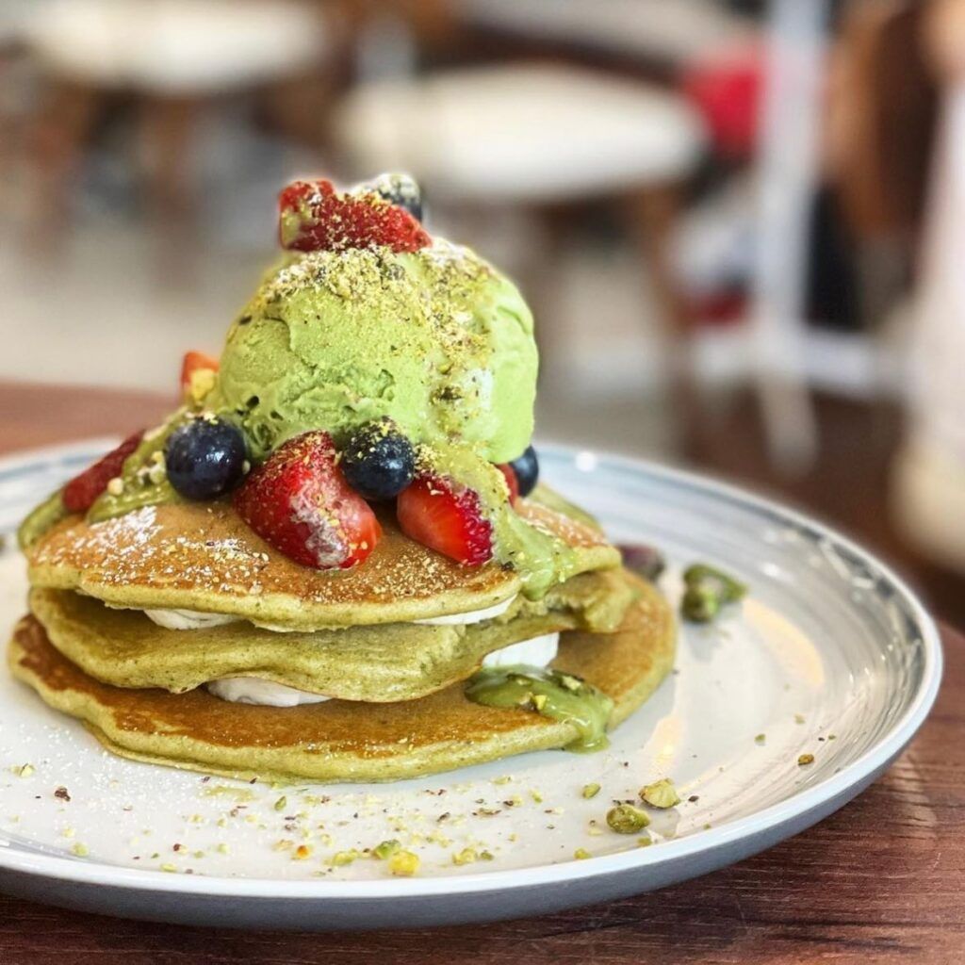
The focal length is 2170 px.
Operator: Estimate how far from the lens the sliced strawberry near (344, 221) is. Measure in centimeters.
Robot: about 44.2 cm
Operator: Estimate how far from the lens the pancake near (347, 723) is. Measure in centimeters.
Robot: about 41.7 cm
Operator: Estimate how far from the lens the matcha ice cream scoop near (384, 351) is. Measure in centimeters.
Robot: about 43.1 cm
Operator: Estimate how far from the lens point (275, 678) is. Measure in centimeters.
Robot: about 41.5 cm
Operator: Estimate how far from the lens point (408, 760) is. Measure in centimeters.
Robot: about 40.5 cm
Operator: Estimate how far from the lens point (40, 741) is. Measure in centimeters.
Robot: about 41.3 cm
